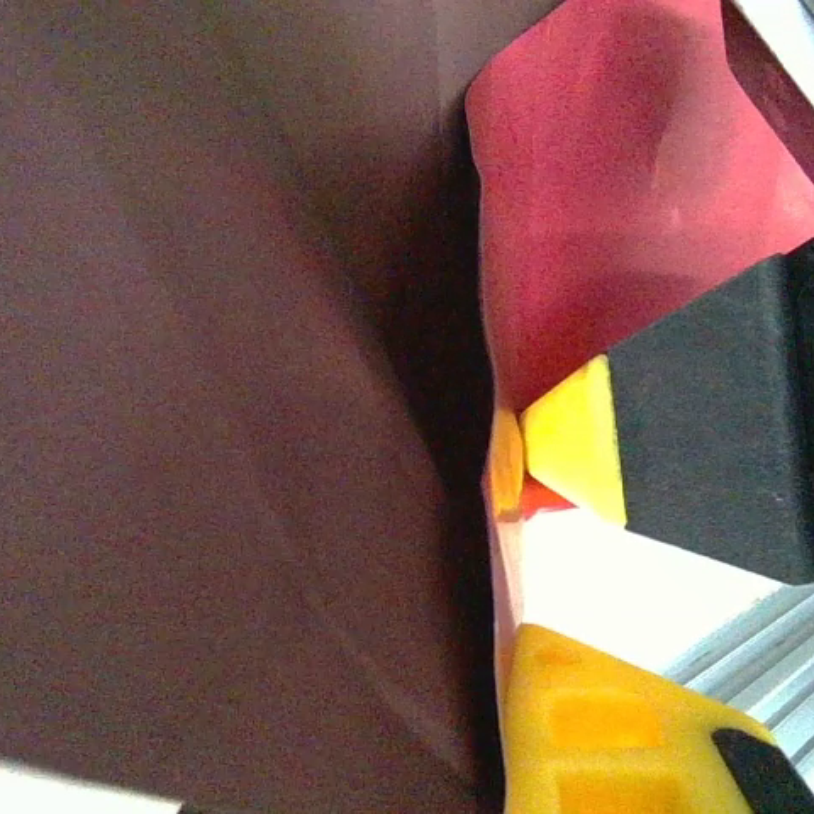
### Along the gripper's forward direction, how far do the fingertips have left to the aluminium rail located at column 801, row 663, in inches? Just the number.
5.5

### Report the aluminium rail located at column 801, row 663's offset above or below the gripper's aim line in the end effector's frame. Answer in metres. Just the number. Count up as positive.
-0.151

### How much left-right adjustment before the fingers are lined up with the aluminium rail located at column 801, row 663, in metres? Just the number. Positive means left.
-0.128

